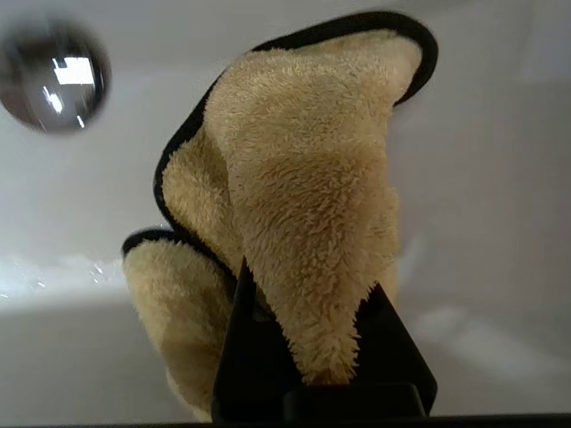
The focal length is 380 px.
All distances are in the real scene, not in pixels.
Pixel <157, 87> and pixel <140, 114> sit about 2.1 centimetres from each other.
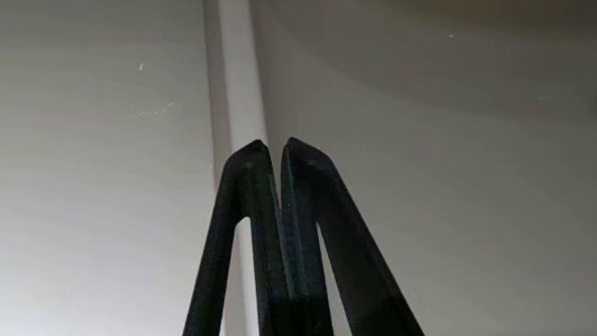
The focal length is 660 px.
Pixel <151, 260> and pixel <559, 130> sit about 31.1 centimetres from each other.
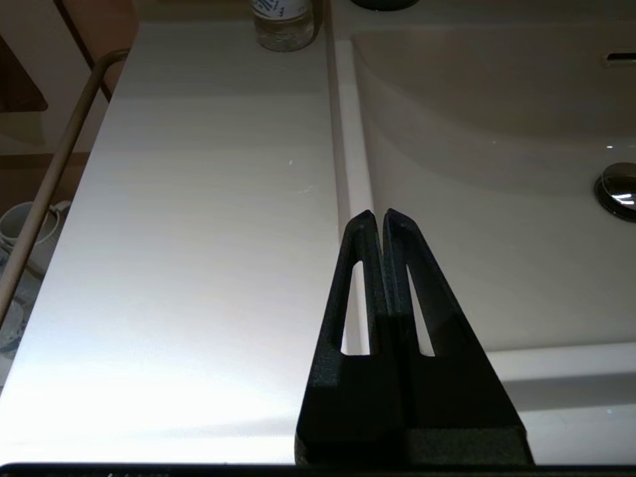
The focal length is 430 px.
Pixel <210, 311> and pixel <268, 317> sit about 4.0 centimetres from each other.
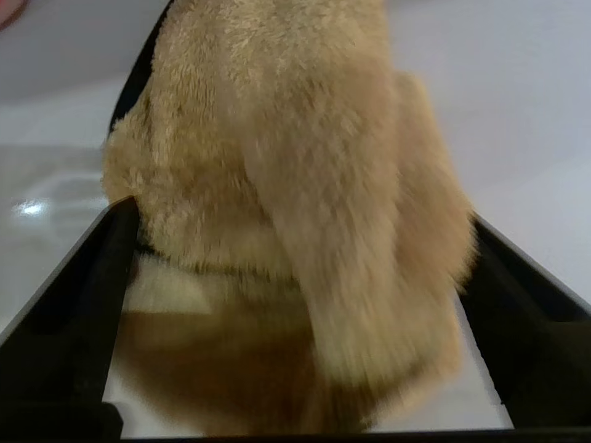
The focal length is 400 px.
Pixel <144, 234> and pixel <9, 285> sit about 7.3 centimetres from each other.
